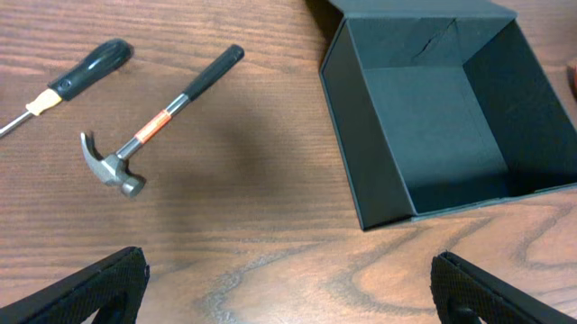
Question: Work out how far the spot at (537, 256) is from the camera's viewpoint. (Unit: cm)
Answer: 30.1 centimeters

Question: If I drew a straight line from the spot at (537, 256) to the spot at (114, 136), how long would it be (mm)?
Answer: 432 millimeters

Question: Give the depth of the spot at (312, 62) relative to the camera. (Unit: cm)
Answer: 32.9 centimeters

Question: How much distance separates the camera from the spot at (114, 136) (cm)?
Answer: 25.8 centimeters

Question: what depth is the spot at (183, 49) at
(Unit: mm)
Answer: 302 millimeters

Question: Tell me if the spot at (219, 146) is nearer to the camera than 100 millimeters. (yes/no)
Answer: no

